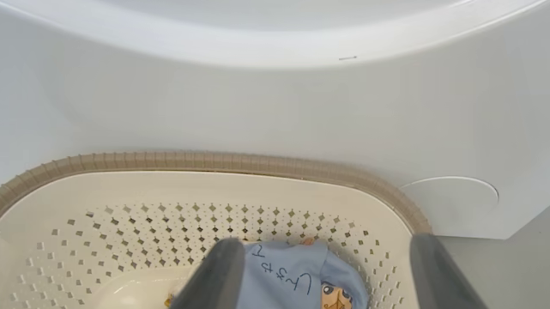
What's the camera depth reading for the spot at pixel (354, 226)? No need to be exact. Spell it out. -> thirty-two centimetres
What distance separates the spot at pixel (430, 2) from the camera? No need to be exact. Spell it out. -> twenty-one centimetres
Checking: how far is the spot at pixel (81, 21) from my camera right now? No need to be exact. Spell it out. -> twenty-three centimetres
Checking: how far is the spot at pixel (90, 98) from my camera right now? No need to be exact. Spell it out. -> twenty-six centimetres
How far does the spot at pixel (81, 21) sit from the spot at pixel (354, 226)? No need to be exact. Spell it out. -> twenty-two centimetres
